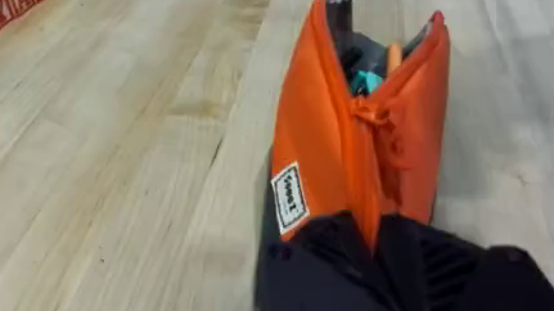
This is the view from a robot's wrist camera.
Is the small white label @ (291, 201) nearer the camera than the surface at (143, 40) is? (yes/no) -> Yes
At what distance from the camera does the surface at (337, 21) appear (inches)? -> 11.3 inches
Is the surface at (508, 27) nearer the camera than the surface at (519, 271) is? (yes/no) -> No
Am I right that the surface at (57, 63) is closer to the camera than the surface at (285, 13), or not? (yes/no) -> Yes
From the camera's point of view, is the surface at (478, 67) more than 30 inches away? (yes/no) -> No
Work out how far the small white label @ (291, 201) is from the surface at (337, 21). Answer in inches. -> 4.9 inches
